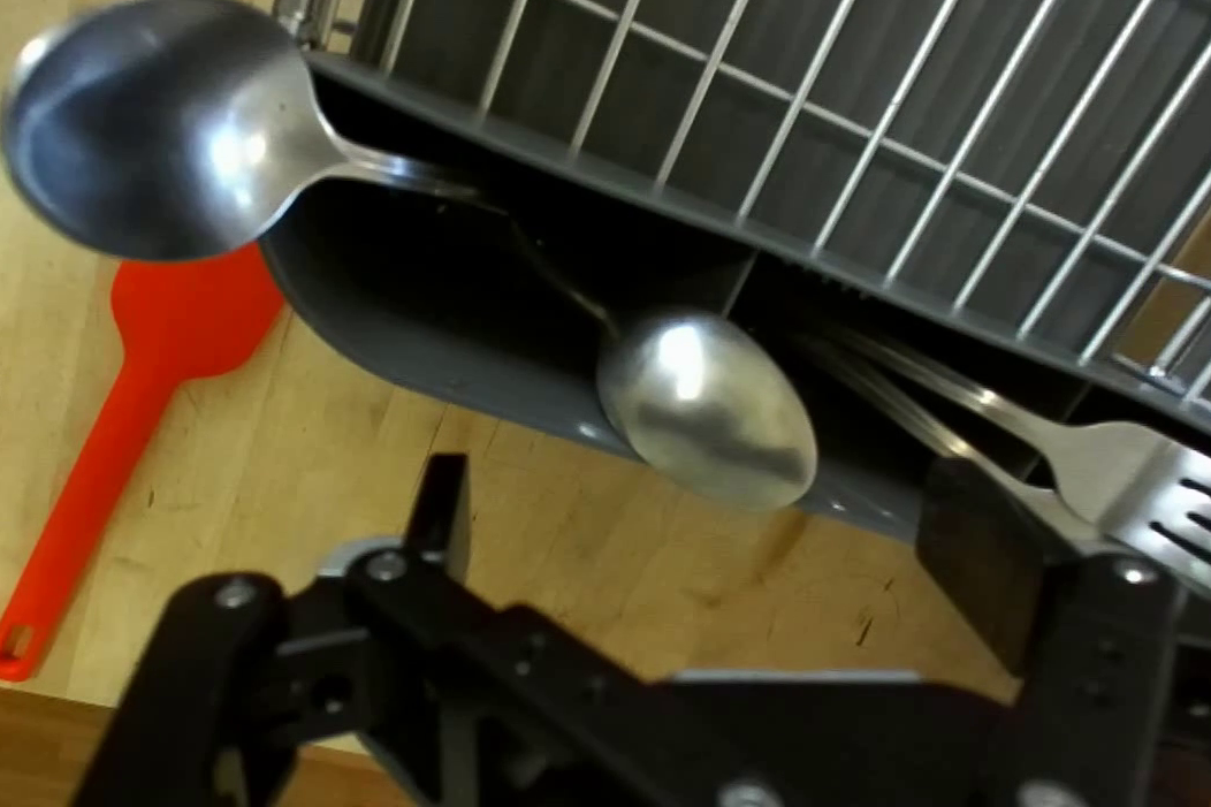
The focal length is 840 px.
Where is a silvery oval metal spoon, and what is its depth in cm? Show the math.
Position in the image: (711, 409)
Endpoints: (615, 427), (691, 309)
Span in the image = sqrt((691 - 615)**2 + (427 - 309)**2) = 140 px
Real span ~ 3.0 cm
Depth = focal length * real span / span in the image = 840 * 3.0 / 140 = 18.0 cm
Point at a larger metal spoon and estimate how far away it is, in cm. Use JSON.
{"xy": [164, 129], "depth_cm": 12.0}
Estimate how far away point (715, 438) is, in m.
0.171
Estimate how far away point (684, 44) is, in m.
0.256
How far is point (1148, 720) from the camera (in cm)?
8.2
